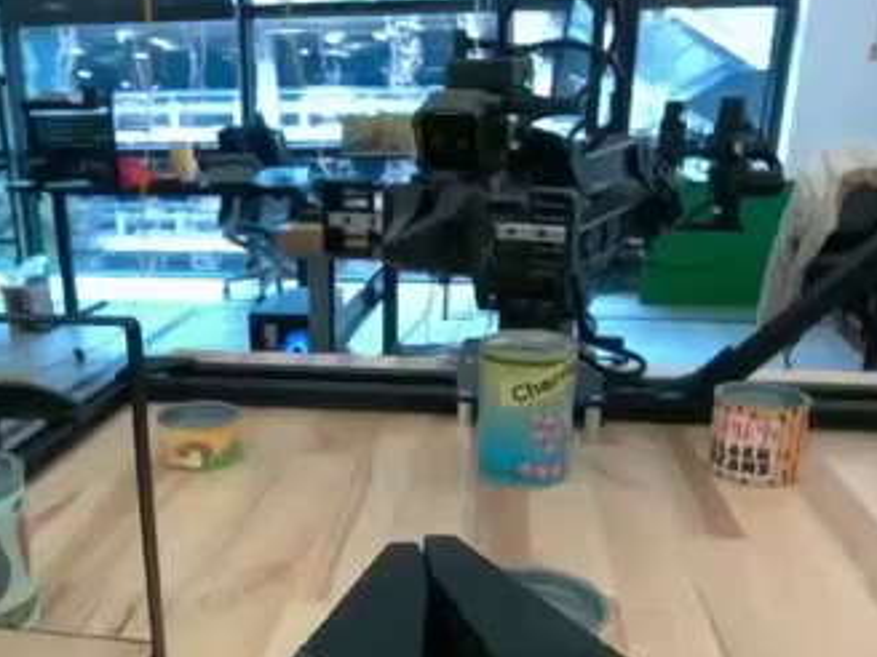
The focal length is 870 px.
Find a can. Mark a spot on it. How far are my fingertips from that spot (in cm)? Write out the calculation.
Where the fingertips would meet: pixel (418, 576), depth ≈ 11.0 cm
Can: pixel (528, 359), depth ≈ 58.1 cm
Ahead = object depth − fingertip depth = 58.1 − 11.0 = 47.1 cm
Right of the fingertips ≈ 11.8 cm
Down from the fingertips ≈ -6.3 cm
Distance = √(ahead² + right² + down²) = √(47.1² + 11.8² + (-6.3)²) = 49.0 cm
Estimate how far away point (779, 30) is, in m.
3.745
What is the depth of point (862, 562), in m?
0.500
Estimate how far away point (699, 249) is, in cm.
368.7
